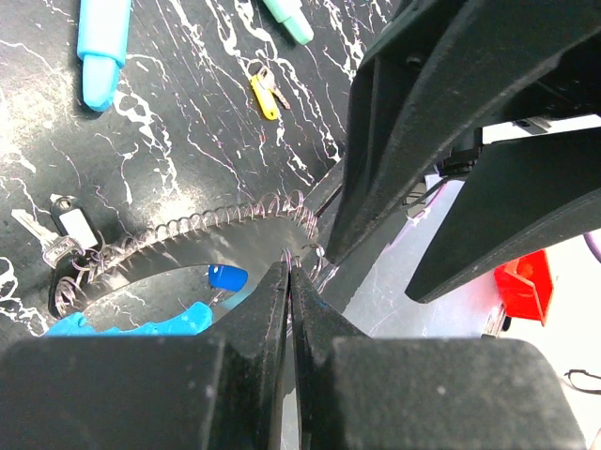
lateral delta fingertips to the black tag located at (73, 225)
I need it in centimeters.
left 16.1
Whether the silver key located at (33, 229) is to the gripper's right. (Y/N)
N
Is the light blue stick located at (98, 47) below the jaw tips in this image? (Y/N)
N
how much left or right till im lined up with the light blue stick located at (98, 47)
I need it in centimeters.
left 13.8
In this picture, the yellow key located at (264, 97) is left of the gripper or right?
left
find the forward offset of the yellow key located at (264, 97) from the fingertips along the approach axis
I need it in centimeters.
27.3
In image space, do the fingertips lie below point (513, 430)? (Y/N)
N
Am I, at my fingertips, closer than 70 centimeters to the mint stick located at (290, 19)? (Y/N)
Y
